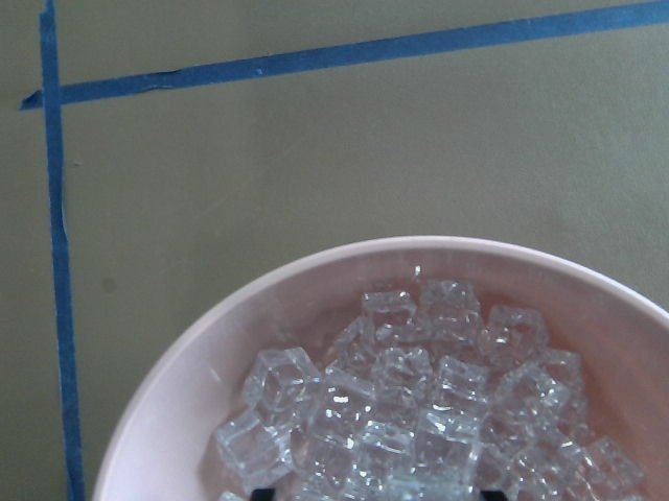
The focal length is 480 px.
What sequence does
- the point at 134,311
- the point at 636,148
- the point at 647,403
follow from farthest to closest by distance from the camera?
the point at 134,311 > the point at 636,148 > the point at 647,403

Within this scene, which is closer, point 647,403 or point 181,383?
point 181,383

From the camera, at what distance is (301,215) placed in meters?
0.241

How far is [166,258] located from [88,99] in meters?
0.095

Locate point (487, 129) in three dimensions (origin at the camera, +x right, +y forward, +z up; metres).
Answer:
(0.072, 0.229, 0.057)

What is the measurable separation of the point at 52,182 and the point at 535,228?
9.78 inches

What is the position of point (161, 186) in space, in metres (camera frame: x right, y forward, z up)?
(-0.090, 0.250, 0.032)

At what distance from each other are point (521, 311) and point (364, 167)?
3.86 inches

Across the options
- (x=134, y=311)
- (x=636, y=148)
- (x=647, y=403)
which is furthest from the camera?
(x=134, y=311)

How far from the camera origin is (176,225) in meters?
0.249

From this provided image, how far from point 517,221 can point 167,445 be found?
178 millimetres

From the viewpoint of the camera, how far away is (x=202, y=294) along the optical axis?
24.7 cm

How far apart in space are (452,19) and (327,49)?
0.201 feet

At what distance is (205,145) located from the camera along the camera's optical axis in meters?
0.247

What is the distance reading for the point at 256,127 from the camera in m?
0.244

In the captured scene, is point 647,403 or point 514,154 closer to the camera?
point 647,403

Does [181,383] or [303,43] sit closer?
[181,383]

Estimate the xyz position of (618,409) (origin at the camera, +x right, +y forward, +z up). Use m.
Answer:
(0.118, 0.201, -0.067)

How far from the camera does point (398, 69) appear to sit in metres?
0.235

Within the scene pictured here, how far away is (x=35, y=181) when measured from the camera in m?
0.259

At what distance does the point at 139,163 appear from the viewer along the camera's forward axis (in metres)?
0.252

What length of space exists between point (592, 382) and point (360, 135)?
0.152 meters

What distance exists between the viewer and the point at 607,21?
0.730 ft
